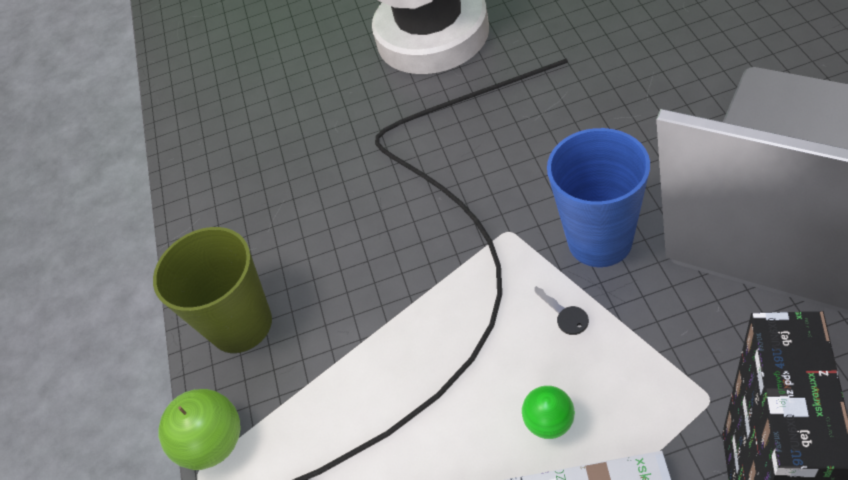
Tell which is farther away: the cup located at (599,178) or the ball located at (548,412).
the cup
In the actual world, the cup located at (599,178) is how far from the ball located at (548,412)?
0.216 metres
how far away is point (842,130) from the camera in this shot
0.749 metres
how much further back is point (223,67) compared to point (177,389)
0.254 metres
Where along the depth axis is point (447,54), counting from the camera?
0.888 metres
how far is point (223,67) from point (177,389) in real life
0.419 metres
Give me the range from the camera to point (386,214).
0.804 metres
